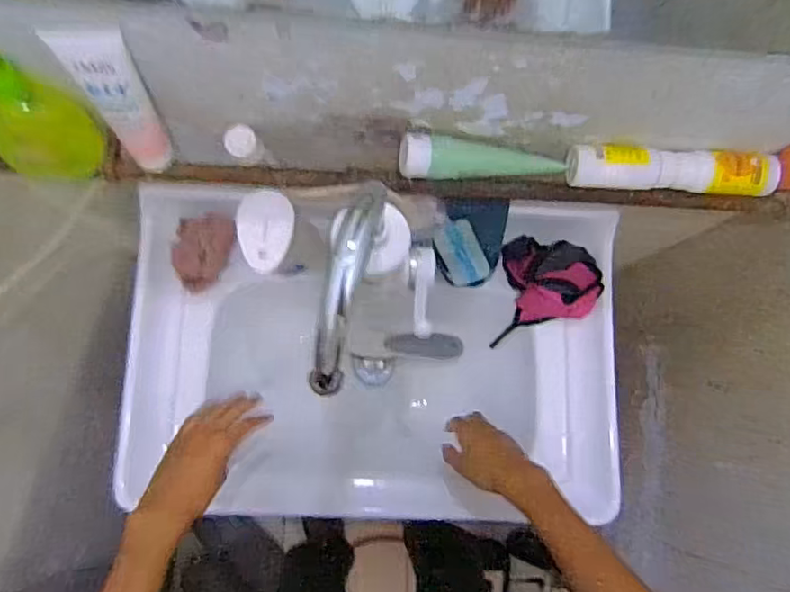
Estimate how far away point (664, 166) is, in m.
0.567
